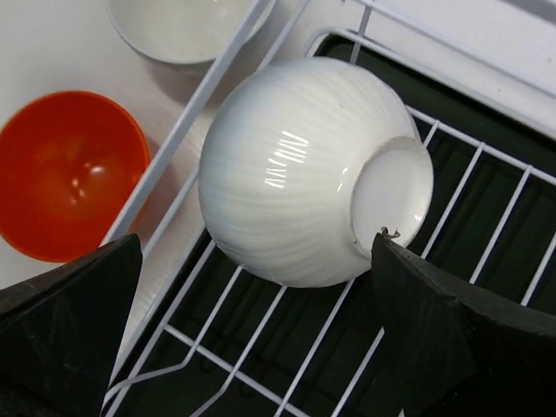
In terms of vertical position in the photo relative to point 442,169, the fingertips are further down.
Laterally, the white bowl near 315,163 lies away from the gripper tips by 2.4 centimeters to the right.
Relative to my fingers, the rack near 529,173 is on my right.
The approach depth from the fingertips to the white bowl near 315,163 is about 2.9 centimeters.
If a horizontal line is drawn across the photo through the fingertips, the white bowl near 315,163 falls above it.
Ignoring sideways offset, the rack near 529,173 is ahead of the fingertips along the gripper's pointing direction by 8.2 centimeters.
